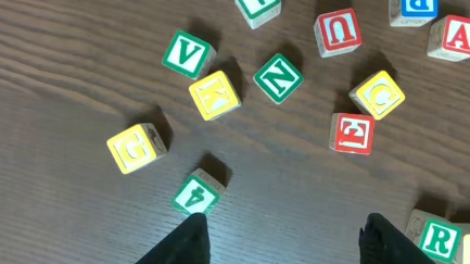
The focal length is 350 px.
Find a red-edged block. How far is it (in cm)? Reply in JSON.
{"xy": [337, 26], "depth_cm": 28.0}
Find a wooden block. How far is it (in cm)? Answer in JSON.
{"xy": [136, 146], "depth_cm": 27.2}
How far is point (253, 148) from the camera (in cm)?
30.5
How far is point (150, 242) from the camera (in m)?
0.301
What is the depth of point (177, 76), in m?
0.305
